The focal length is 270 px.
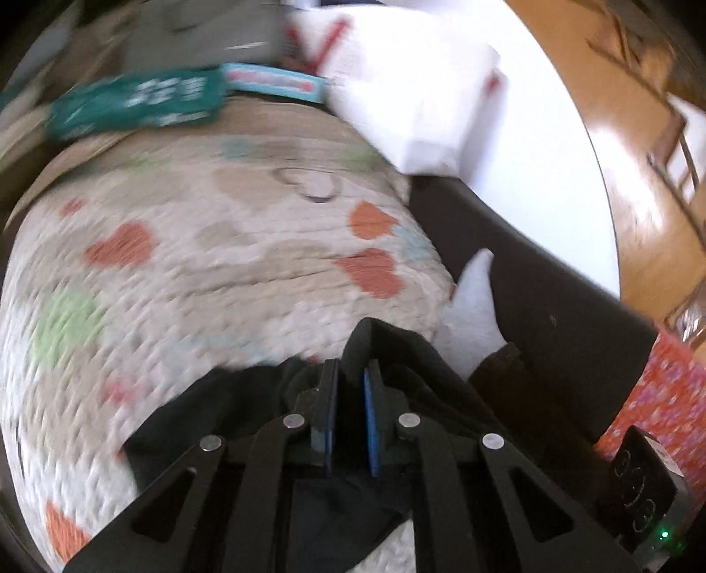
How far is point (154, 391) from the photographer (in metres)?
0.176

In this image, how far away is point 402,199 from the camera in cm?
55.7

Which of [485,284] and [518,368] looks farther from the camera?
[485,284]

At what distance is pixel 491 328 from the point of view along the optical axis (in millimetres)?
344

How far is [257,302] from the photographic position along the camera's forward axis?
10.81 inches

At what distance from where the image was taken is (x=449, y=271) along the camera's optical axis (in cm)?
47.4

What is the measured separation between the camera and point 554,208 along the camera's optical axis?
1.386ft

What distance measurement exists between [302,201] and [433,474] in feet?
1.257

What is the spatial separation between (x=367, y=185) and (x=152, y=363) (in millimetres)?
454

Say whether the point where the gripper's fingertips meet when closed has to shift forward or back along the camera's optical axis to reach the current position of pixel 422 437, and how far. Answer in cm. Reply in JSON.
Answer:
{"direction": "back", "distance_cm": 6.2}

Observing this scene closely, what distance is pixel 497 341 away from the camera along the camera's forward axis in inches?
13.02

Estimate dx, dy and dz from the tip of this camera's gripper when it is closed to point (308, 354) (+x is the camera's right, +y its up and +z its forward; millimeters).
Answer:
(-44, -24, 141)

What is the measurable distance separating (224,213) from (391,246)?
0.808 feet

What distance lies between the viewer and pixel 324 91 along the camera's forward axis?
1.411 ft

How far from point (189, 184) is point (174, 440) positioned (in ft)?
1.037

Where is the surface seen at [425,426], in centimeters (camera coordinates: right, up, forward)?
(2.3, -4.0, 7.4)

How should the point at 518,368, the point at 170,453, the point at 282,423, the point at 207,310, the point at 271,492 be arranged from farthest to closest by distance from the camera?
the point at 518,368, the point at 207,310, the point at 170,453, the point at 282,423, the point at 271,492

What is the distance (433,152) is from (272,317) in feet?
1.336

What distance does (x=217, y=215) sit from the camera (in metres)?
0.301

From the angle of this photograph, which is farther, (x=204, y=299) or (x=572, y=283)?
(x=572, y=283)

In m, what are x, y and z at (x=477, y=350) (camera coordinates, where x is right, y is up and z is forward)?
(0.169, -0.073, 0.332)

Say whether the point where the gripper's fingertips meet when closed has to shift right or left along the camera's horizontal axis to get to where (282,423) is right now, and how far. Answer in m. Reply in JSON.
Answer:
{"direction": "left", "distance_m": 0.021}

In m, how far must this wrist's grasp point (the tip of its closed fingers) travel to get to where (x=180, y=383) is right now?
0.166

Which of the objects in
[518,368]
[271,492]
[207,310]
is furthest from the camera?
[518,368]

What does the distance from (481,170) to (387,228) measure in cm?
33.3

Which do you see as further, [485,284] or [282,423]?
[485,284]

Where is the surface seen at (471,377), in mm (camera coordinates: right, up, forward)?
(156, -106, 318)
